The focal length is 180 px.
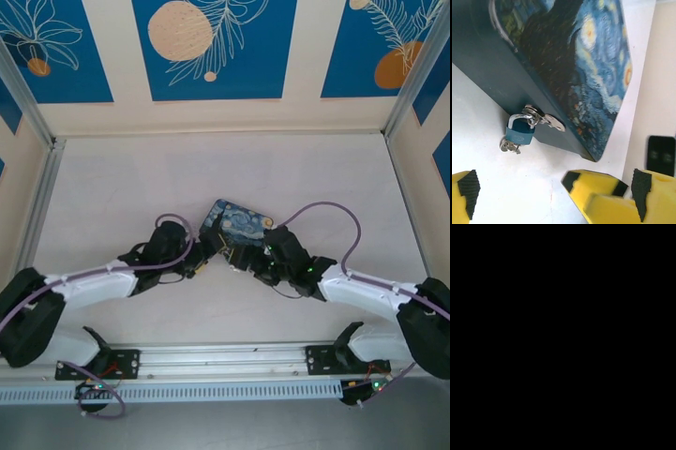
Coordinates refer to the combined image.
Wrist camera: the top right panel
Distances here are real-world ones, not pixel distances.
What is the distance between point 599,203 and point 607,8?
145mm

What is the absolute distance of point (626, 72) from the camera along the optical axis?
0.218 meters

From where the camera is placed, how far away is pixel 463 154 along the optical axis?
0.142 m

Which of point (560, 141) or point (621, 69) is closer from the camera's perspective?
point (560, 141)

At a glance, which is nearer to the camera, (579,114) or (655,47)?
(579,114)

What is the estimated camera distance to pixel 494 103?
0.521 ft

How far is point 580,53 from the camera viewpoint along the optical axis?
0.404 feet

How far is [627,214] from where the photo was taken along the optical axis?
0.368ft

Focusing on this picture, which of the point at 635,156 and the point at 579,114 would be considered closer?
the point at 579,114

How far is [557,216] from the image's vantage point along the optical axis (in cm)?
29.2

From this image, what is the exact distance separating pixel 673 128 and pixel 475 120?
25.33 inches

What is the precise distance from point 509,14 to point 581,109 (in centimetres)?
8.4

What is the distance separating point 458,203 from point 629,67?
21.3cm

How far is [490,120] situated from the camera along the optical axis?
15.8cm

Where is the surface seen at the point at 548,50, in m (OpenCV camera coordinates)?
(-0.008, -0.032, 0.096)

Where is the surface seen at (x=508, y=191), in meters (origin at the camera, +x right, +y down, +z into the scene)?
(-0.059, 0.084, 0.191)

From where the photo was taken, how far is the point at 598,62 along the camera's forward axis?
0.490 feet

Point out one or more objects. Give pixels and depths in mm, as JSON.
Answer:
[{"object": "tiny metal key", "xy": [510, 147], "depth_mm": 176}, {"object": "Starry-Night tin", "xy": [560, 61], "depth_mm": 107}, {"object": "small blue padlock", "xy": [520, 133], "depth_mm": 154}]
